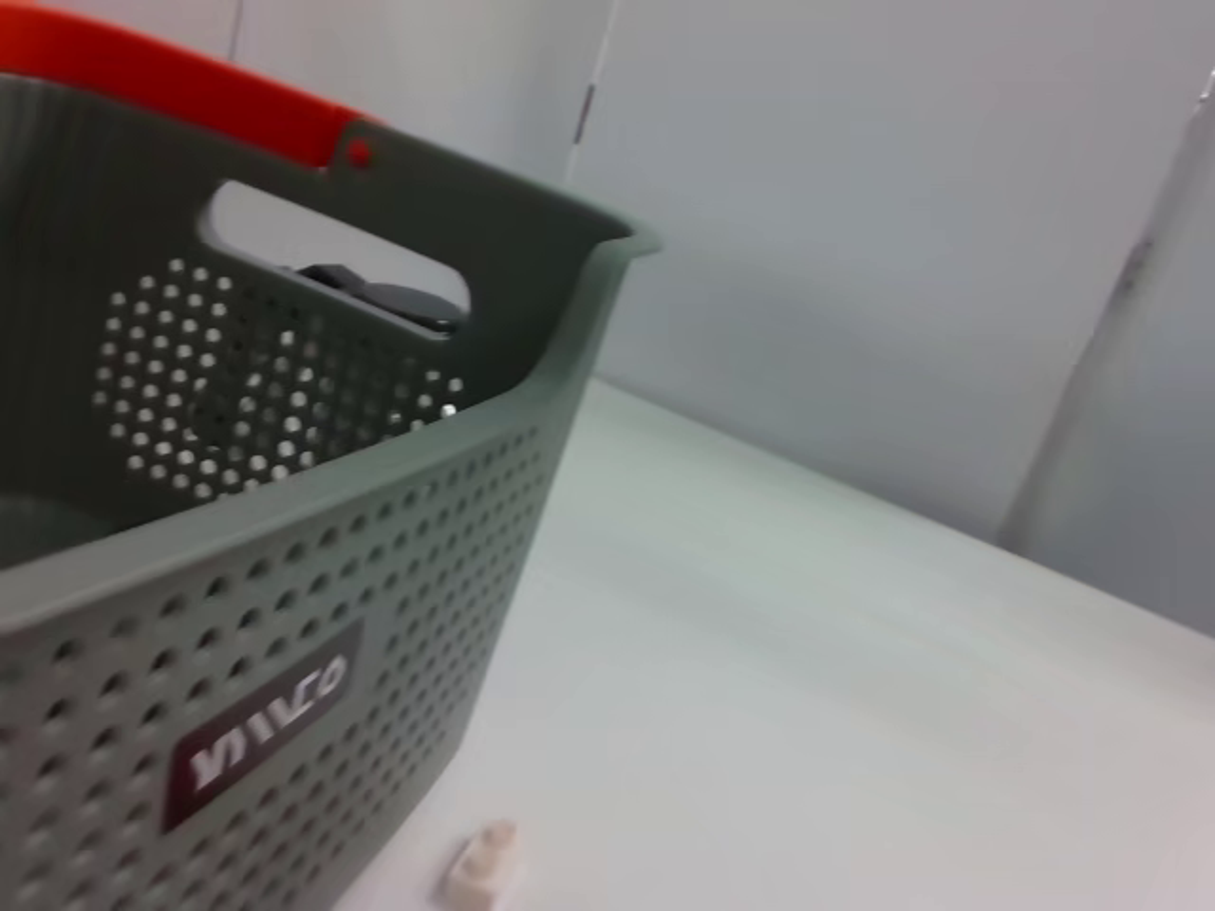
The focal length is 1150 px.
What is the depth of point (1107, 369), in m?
0.78
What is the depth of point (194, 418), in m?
0.44
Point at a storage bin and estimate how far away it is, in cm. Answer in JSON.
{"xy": [285, 627], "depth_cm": 22.1}
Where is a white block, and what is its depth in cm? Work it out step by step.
Pixel: (481, 868)
Endpoints: (459, 852), (506, 877)
Size in pixels = √((506 − 459)² + (877 − 852)²) = 53 px
Real size ≈ 1.6 cm
Distance = focal length × real size ÷ size in pixels = 1150 × 1.6 ÷ 53 = 34.7 cm
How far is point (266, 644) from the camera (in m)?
0.22
